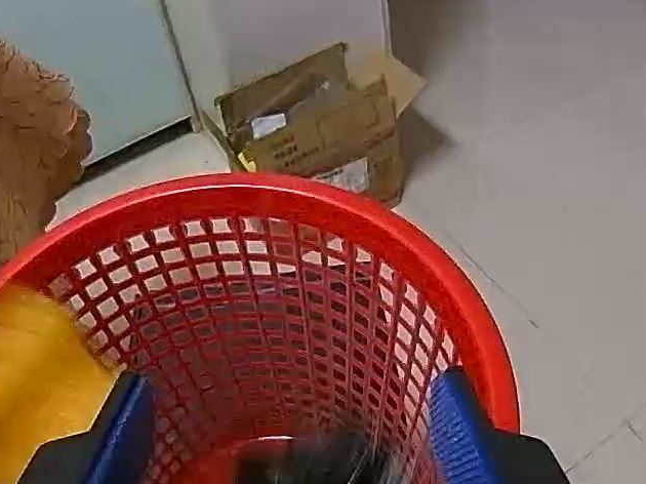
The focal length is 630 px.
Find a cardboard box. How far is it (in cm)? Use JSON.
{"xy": [324, 114], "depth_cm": 95.8}
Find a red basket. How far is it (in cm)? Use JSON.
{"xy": [278, 309], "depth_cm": 28.4}
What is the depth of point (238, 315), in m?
0.29
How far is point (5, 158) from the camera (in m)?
0.56
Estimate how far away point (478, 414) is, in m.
0.10
